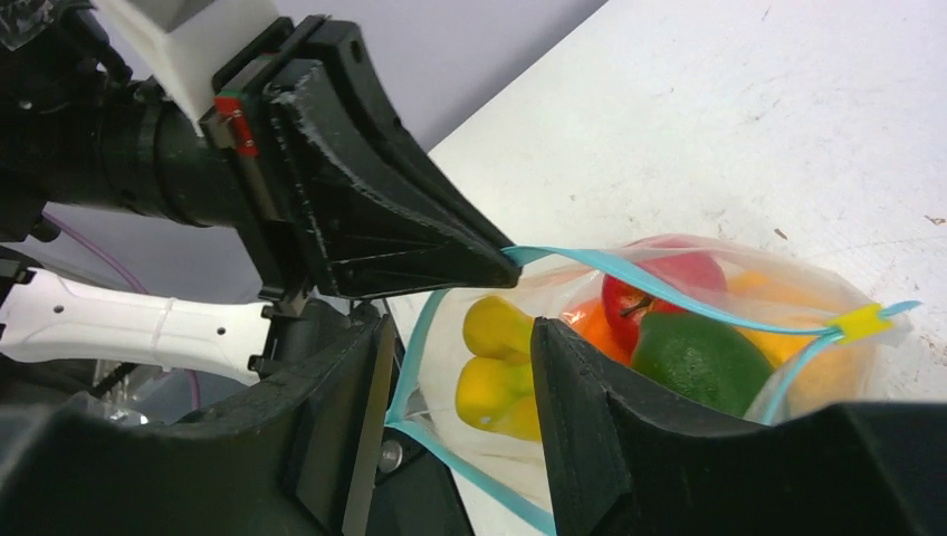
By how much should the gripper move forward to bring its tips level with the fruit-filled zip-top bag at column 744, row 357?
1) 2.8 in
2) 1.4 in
2
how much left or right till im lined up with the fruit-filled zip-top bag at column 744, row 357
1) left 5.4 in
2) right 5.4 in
2
